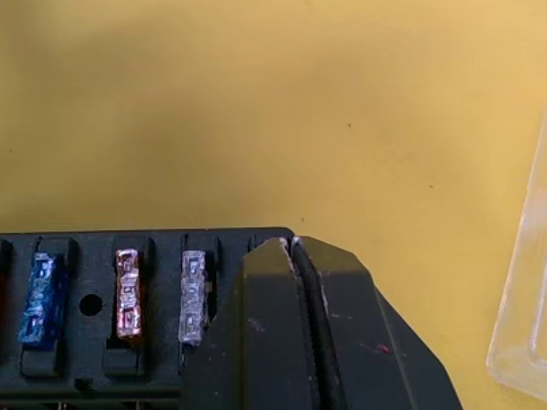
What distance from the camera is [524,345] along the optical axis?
0.434ft

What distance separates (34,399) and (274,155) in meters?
0.09

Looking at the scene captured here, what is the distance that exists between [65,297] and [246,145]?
0.237 ft

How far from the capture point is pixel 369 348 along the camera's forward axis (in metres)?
0.07

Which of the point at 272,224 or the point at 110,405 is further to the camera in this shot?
the point at 272,224

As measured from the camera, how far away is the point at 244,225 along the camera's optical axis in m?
0.15

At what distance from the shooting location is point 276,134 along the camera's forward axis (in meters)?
0.16

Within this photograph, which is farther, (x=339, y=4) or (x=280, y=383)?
(x=339, y=4)

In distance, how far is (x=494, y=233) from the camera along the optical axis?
0.15 meters

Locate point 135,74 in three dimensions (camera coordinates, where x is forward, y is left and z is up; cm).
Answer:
(17.0, 4.4, 4.2)

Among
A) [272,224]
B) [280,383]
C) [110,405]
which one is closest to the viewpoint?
[280,383]

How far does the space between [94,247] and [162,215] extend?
0.112ft

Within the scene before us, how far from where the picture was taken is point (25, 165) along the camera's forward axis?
0.15 metres

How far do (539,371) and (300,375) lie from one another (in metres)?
0.09

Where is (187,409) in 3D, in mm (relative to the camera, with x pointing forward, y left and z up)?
(60, 10, -23)

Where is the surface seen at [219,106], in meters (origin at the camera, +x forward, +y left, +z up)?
(0.166, 0.017, 0.030)

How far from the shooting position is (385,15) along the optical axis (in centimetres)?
18.6

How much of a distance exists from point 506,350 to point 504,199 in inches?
1.76

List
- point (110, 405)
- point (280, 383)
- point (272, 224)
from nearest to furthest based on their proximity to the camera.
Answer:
1. point (280, 383)
2. point (110, 405)
3. point (272, 224)

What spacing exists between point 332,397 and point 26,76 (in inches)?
5.91

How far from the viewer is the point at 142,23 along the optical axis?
17.9 cm

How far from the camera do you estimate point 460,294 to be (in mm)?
144

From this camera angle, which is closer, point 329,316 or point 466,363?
point 329,316
